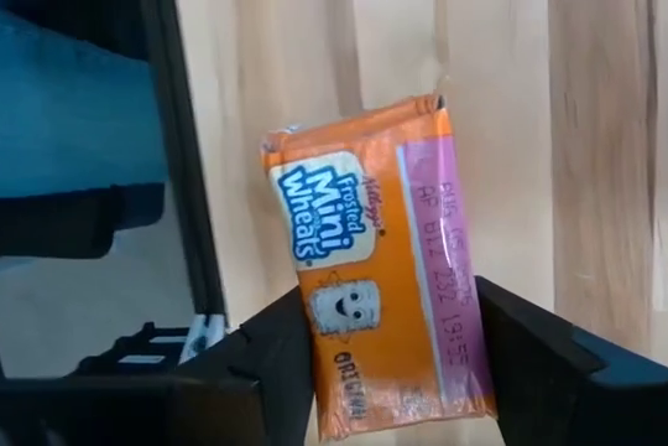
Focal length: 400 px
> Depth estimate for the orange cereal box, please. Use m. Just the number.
0.082
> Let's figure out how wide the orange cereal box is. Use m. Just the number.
0.036
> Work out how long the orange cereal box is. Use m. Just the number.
0.067
